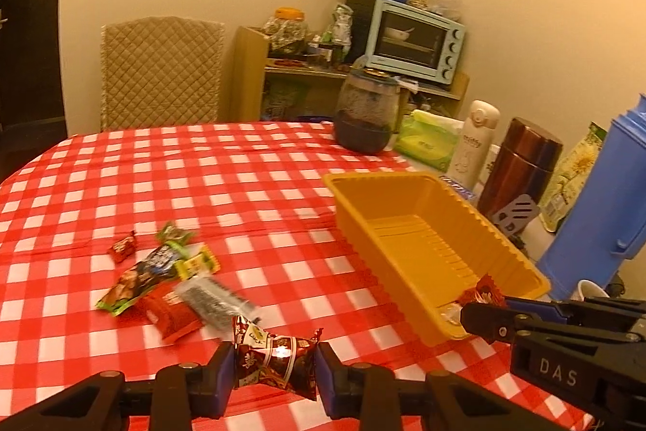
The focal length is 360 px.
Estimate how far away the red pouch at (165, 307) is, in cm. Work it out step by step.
Real size ≈ 5.2 cm
Opposite edges: (153, 289), (184, 335)
Size in pixels = √((184 − 153)² + (335 − 289)²) = 55 px
Distance from the camera = focal length × real size ÷ size in pixels = 360 × 5.2 ÷ 55 = 34.0 cm
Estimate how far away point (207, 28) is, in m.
1.030
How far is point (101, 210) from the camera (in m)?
0.450
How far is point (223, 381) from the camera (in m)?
0.111
